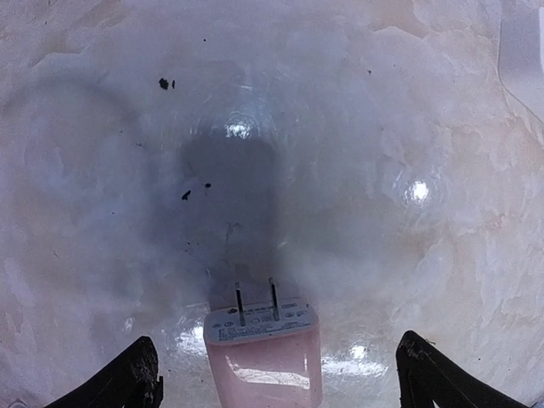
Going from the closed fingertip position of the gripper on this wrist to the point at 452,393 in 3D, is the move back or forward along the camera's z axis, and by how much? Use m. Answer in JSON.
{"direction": "back", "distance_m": 0.038}

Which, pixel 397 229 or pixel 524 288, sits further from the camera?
pixel 524 288

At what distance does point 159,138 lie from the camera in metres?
0.105

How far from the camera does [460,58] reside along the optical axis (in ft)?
0.379

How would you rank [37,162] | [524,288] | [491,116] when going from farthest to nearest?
1. [524,288]
2. [491,116]
3. [37,162]

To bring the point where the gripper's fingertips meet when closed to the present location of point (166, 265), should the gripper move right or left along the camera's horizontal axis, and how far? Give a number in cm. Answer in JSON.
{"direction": "left", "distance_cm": 4.4}

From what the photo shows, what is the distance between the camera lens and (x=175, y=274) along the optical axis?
0.113m

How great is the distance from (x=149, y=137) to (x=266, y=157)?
0.045 m

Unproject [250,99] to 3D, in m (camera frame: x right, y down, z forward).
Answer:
(-0.008, -0.039, 0.107)

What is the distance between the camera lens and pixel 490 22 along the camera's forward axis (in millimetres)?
115

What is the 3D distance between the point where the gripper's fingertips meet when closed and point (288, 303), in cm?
2.9

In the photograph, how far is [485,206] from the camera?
12.8cm

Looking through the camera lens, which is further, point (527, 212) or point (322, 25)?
point (527, 212)

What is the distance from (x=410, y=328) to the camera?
5.22 inches

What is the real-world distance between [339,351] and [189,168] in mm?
106

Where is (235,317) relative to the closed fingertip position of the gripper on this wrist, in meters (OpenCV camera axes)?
(-0.016, -0.007, 0.015)

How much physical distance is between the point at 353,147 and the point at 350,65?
34 mm

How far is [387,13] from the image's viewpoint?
0.355 ft

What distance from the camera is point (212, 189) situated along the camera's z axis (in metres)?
0.111

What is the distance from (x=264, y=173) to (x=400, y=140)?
5.9cm

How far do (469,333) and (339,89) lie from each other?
15.5cm

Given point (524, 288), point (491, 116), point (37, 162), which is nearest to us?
point (37, 162)

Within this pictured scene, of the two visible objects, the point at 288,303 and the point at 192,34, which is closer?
the point at 192,34

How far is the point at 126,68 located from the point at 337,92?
0.084 m

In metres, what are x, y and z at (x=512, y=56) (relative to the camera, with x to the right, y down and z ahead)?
(0.138, -0.085, 0.119)

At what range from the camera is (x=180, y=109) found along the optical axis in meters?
0.105

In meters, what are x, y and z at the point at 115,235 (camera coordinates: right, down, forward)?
(-0.063, 0.012, 0.108)
